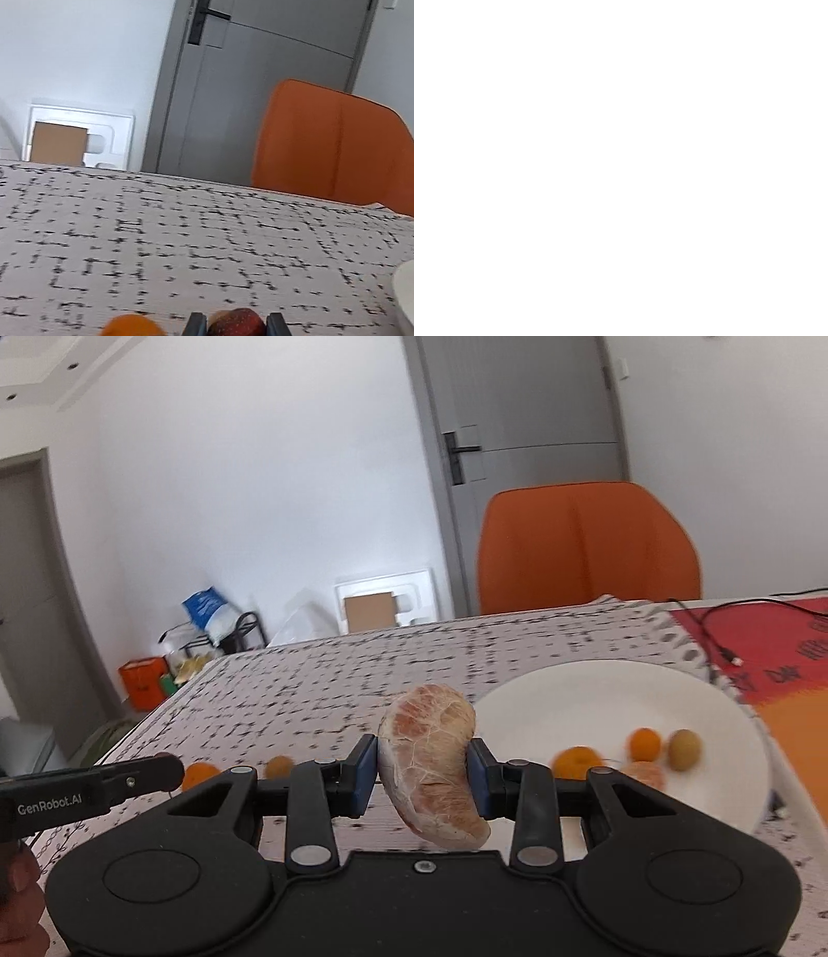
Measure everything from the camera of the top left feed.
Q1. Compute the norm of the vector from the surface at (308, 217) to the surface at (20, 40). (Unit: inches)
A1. Roughly 59.7 in.

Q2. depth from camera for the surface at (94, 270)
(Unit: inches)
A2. Estimated at 11.7 in.

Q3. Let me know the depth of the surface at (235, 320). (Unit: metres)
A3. It's 0.129 m away.

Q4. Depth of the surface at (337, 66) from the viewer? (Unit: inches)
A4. Its depth is about 69.2 in.

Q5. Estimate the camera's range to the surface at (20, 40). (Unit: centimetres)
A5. Close to 151.2 cm.

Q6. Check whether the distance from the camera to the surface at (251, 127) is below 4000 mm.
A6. yes

